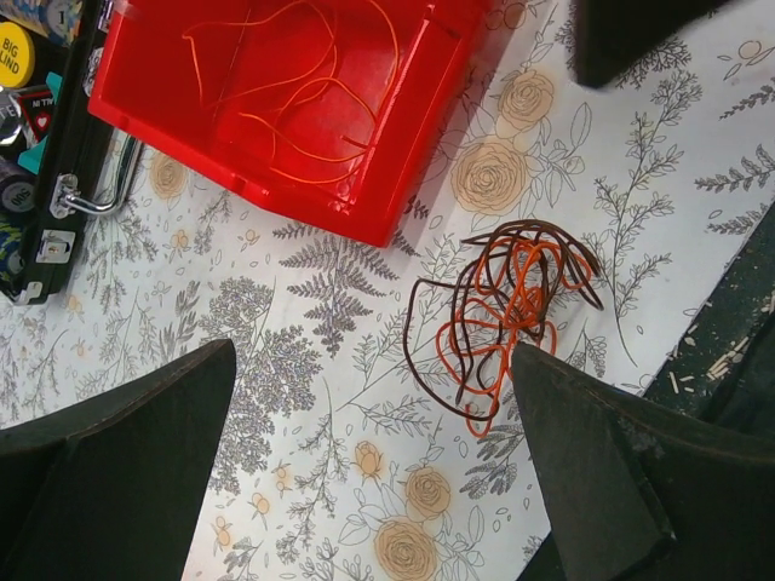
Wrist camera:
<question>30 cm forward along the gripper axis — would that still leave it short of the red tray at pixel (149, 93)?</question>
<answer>no</answer>
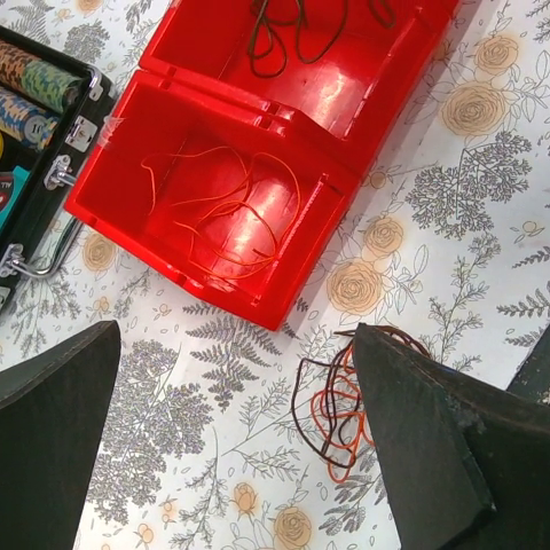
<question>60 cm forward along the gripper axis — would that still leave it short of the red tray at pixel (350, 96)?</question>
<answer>no</answer>
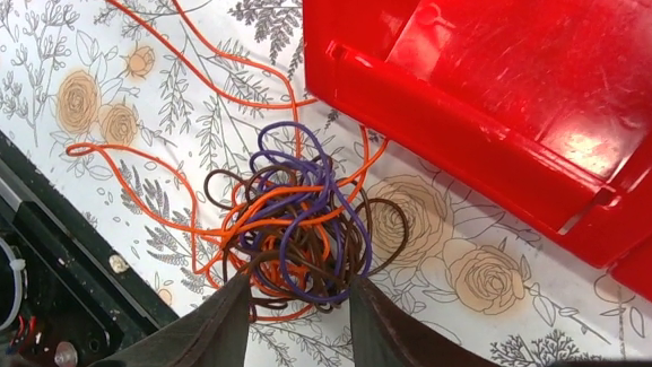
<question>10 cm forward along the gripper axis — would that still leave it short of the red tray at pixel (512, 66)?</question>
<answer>no</answer>
